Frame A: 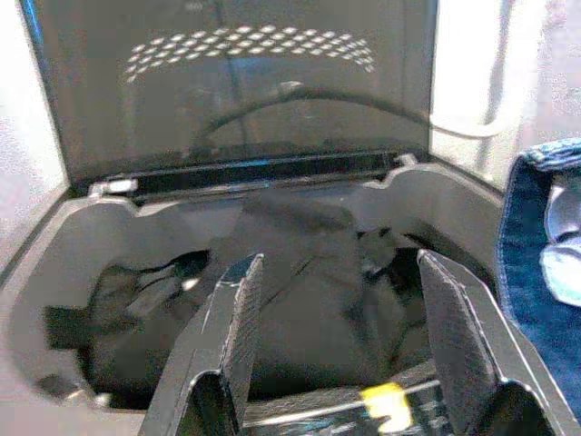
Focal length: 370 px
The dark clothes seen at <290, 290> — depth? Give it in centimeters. 27.4 cm
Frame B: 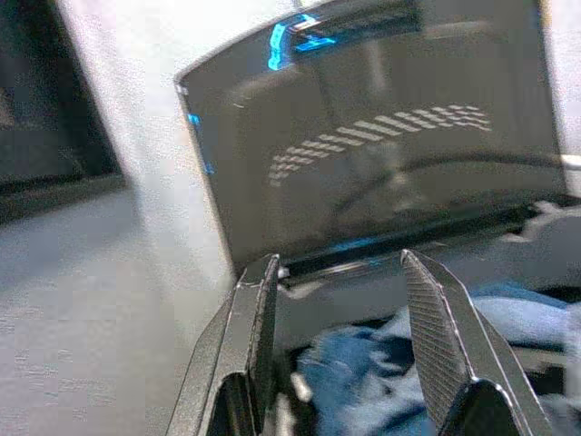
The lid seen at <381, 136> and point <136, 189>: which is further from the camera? Point <136, 189>
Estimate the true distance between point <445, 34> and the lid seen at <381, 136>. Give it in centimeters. 13.2 cm
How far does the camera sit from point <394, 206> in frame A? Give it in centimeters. 44.9 cm
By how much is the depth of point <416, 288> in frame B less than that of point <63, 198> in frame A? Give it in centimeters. 27.6 cm
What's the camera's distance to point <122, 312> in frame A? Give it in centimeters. 34.5 cm
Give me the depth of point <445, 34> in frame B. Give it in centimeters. 42.0 cm
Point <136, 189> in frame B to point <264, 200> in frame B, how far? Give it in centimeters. 26.2 cm
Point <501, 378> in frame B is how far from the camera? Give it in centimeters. 6.5 cm
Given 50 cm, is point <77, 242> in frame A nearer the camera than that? Yes
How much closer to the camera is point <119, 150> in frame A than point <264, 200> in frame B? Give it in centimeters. 6.2 cm
